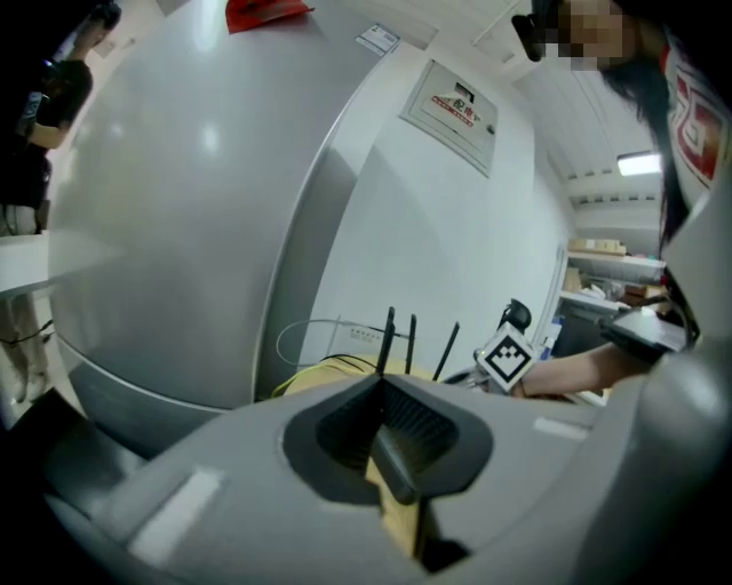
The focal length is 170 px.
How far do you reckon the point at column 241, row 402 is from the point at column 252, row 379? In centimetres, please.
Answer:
The distance is about 6 centimetres.
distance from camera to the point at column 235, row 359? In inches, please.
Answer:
Somewhere near 8 inches.
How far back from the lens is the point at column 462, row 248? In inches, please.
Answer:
Roughly 25 inches from the viewpoint.
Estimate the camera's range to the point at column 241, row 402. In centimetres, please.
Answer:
The depth is 22 centimetres.
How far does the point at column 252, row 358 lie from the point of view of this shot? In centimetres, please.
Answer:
The camera is 22 centimetres from the point at column 252, row 358.
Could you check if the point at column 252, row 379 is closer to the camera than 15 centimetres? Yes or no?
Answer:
no
